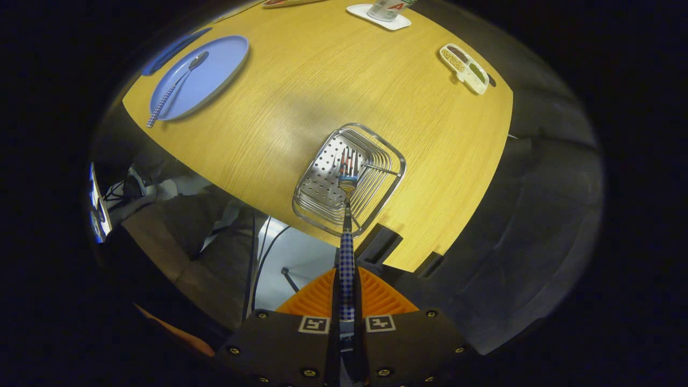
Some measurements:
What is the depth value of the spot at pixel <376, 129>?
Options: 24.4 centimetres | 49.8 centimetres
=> 24.4 centimetres
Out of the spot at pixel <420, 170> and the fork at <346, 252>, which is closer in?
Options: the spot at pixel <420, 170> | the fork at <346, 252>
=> the fork at <346, 252>
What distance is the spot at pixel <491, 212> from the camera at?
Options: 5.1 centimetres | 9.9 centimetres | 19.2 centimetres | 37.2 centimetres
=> 37.2 centimetres
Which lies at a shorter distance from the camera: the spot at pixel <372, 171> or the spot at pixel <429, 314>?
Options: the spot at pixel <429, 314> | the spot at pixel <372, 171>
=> the spot at pixel <429, 314>
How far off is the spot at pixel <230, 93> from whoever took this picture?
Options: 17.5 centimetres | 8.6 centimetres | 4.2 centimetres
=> 17.5 centimetres
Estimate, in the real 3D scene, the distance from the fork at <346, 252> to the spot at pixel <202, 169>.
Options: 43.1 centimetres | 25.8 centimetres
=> 25.8 centimetres
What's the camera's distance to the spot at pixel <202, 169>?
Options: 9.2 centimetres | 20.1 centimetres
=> 20.1 centimetres
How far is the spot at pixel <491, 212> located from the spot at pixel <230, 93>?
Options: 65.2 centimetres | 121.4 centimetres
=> 65.2 centimetres
